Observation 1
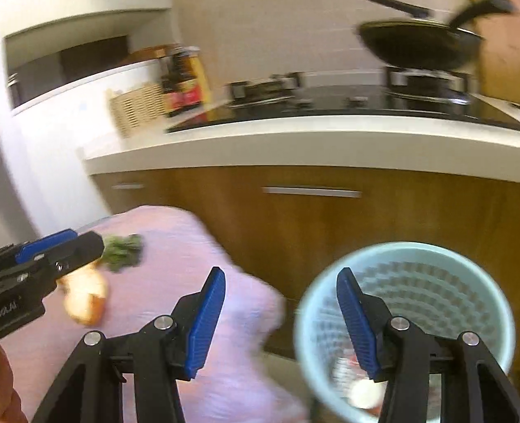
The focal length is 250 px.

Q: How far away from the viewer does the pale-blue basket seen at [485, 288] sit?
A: 8.7 inches.
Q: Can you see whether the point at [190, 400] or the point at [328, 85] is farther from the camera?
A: The point at [328, 85].
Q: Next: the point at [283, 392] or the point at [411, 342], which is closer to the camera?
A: The point at [411, 342].
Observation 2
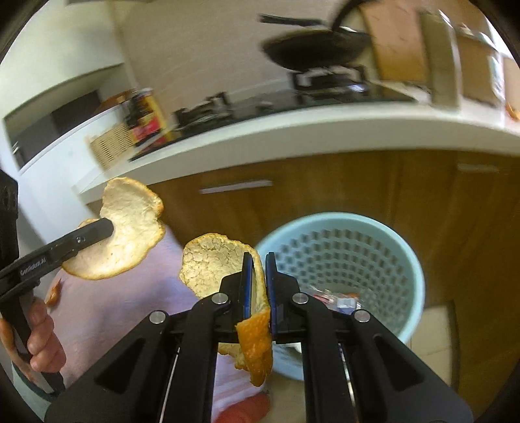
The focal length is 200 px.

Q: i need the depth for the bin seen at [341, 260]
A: 15.0 inches.
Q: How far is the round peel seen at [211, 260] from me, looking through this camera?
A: 5.7 inches.
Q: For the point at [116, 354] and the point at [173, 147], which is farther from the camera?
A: The point at [173, 147].
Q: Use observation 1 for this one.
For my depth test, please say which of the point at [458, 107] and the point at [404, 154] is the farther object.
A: The point at [458, 107].
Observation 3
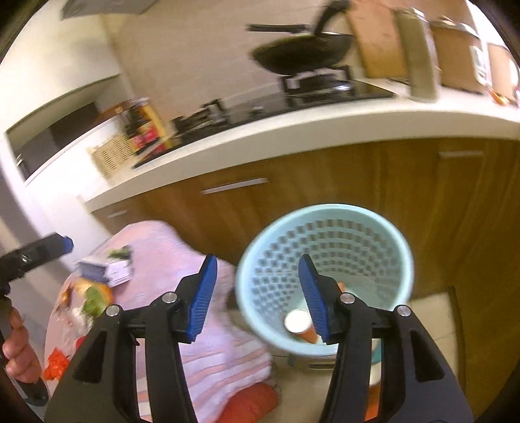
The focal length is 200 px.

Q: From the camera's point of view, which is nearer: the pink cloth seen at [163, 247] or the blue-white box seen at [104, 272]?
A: The blue-white box.
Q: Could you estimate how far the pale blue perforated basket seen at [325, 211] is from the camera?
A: 14.6 inches.
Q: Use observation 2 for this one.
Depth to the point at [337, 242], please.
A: 14.1 inches.
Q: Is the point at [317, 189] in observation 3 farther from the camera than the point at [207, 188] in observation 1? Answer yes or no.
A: No.
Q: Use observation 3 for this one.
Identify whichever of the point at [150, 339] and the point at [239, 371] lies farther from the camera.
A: The point at [239, 371].
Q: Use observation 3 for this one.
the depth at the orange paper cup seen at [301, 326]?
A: 13.5 inches.
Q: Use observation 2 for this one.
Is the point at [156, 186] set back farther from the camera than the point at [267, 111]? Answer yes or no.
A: Yes.
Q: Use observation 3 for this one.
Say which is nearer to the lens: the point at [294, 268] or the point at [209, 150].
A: The point at [209, 150].
